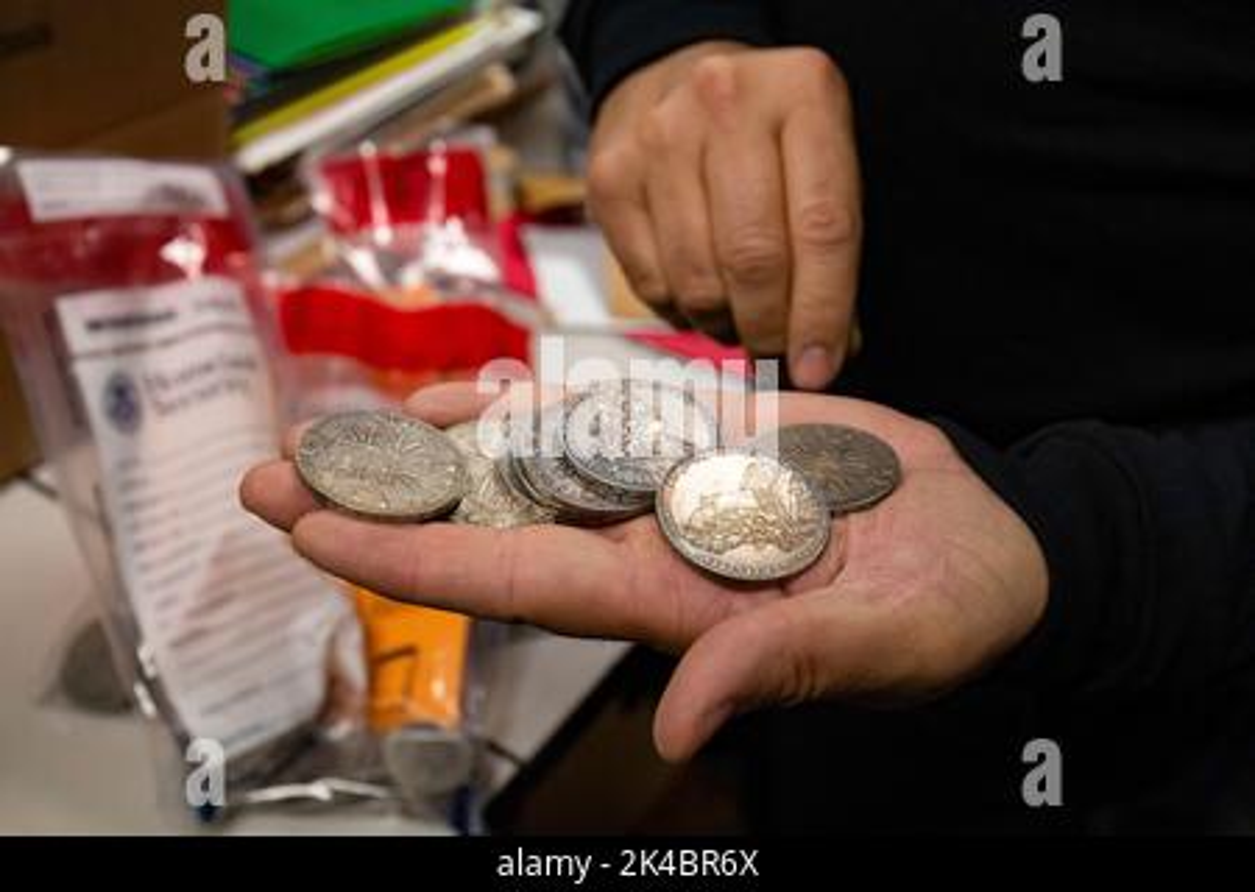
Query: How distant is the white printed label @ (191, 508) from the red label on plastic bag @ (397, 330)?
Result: 15.7 cm
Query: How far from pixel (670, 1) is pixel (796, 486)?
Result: 23.4 cm
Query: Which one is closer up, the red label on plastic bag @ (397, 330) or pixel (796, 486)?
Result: pixel (796, 486)
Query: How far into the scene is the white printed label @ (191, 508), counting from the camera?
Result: 65.4 cm
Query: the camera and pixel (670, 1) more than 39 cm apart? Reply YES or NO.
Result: YES
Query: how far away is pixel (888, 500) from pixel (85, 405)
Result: 29.0 cm
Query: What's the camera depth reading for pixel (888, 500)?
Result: 58.3 cm
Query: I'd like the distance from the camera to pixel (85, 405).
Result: 64.7 cm
